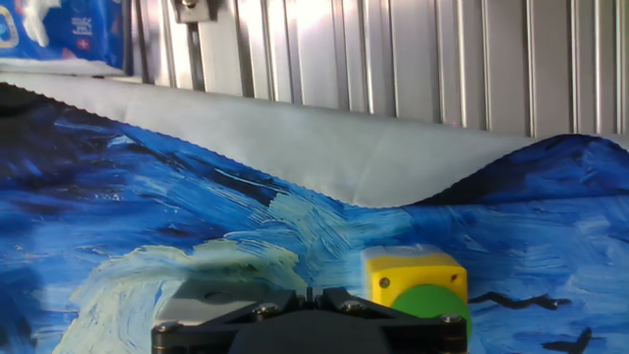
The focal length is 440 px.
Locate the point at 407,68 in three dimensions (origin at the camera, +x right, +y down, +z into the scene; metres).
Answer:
(0.076, -0.088, 0.377)

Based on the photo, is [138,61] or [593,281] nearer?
[138,61]

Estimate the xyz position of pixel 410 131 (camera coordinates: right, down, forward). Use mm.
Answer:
(78, -35, 371)

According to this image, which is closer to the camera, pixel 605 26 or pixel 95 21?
pixel 95 21

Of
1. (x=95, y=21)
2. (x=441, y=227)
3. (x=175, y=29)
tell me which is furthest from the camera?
(x=441, y=227)

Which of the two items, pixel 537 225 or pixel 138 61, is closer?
pixel 138 61

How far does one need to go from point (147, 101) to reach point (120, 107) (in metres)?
0.022

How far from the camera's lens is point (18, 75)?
0.348 m

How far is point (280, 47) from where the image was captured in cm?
36.9

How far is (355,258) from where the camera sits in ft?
1.272

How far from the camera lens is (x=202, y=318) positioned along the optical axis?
30.6 centimetres

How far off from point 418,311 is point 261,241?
0.471ft

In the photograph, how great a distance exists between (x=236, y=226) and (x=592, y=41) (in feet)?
1.130

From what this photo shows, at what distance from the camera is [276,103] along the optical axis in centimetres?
36.2

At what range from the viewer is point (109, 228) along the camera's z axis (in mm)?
372

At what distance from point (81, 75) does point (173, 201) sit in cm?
12.2

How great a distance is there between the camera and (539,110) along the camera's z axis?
38.7cm

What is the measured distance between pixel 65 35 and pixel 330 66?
0.198 meters

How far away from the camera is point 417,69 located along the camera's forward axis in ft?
1.239

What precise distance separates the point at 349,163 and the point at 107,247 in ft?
0.703

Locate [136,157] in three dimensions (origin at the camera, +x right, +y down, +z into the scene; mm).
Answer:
(-150, -12, 369)

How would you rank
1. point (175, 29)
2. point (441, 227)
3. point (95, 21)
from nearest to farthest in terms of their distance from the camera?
point (95, 21)
point (175, 29)
point (441, 227)

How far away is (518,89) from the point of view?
0.384 meters
